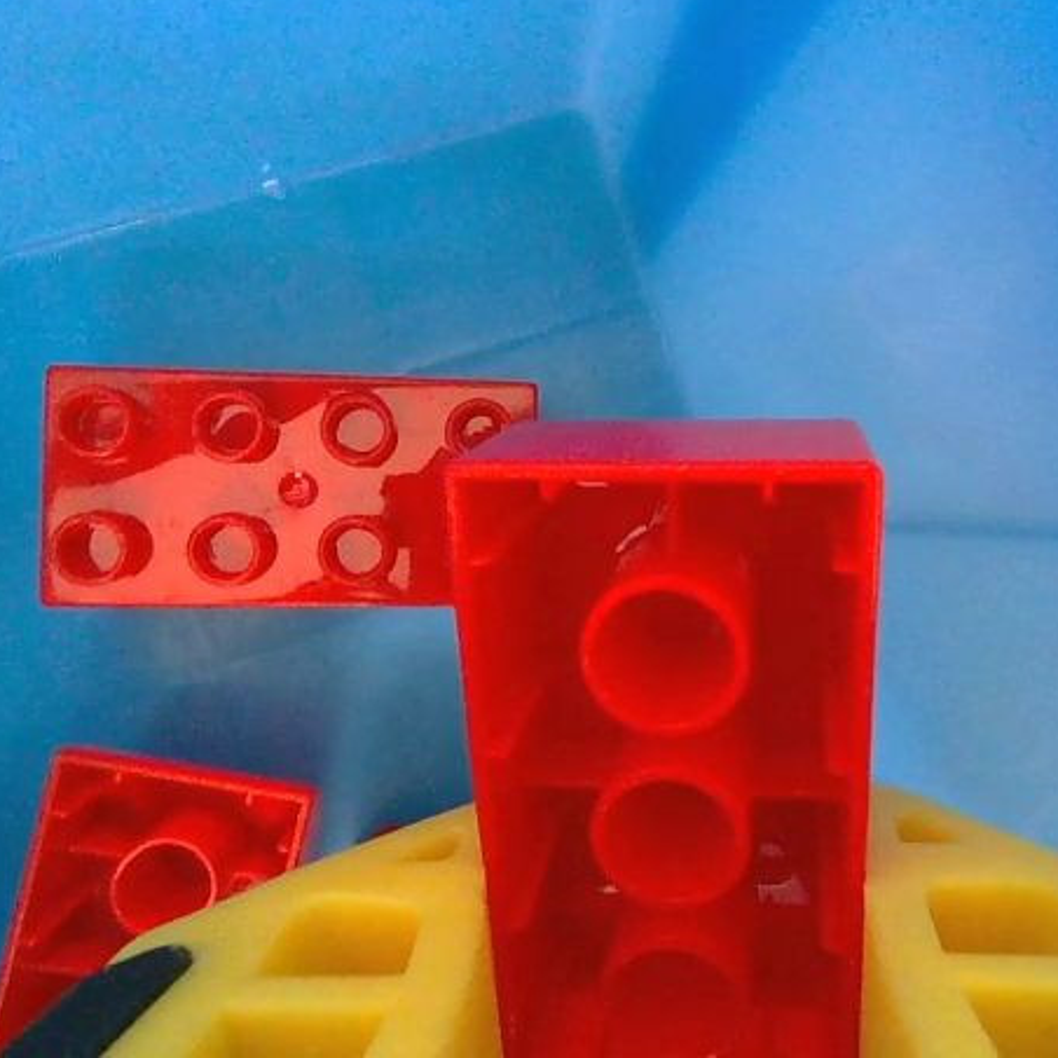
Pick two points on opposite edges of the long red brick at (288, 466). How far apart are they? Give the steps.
Actual span ~ 3.2 cm
Edges: (285, 606), (291, 374)
Span in pixels = sqrt((291 - 285)**2 + (606 - 374)**2) = 232 px
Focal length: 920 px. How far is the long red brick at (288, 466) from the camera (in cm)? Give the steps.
Distance from the camera = focal length * actual span / span in pixels = 920 * 3.2 / 232 = 12.7 cm
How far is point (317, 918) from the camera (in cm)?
6.9
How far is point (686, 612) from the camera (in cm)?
6.6
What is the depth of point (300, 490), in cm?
12.5
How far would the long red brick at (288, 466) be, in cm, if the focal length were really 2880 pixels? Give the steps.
Distance from the camera = focal length * actual span / span in pixels = 2880 * 3.2 / 232 = 39.7 cm
